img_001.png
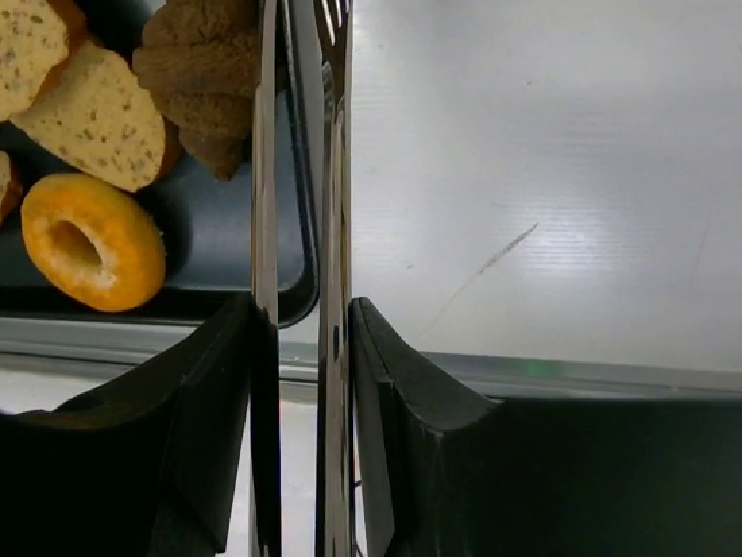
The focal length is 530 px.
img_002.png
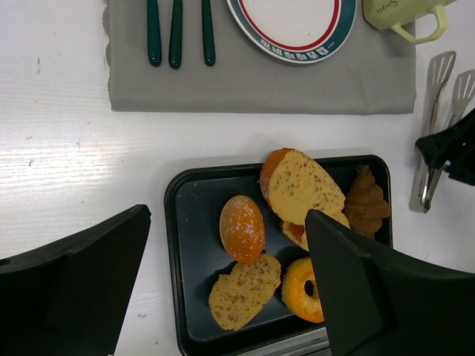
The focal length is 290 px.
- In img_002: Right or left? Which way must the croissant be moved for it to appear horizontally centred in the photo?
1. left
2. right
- 1
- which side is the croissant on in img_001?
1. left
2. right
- 1
